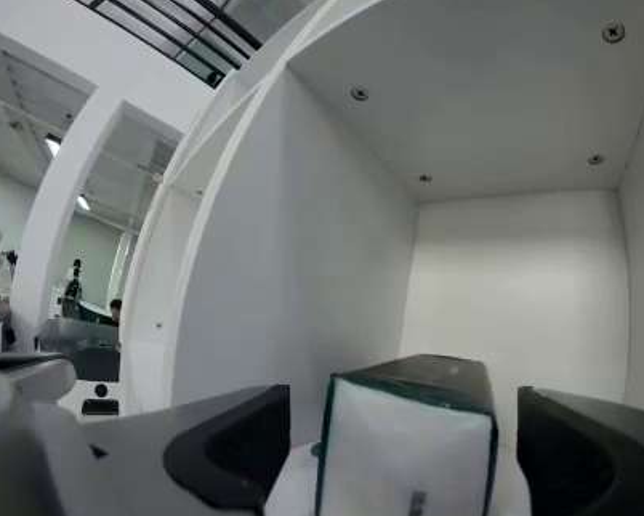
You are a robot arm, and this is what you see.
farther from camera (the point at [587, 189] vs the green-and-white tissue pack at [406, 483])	The point at [587, 189]
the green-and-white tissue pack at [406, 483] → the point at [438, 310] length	21.8 cm
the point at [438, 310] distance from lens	25.3 cm
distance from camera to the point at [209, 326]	14.1 cm
